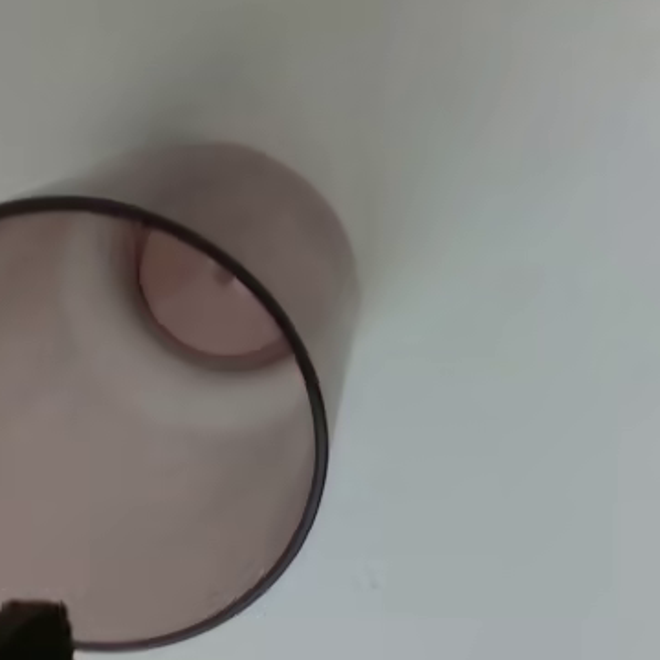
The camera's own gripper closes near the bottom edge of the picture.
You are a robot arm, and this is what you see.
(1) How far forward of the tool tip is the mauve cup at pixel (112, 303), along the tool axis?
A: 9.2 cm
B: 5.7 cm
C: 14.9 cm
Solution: C
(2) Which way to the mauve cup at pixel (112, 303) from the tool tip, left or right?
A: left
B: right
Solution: A
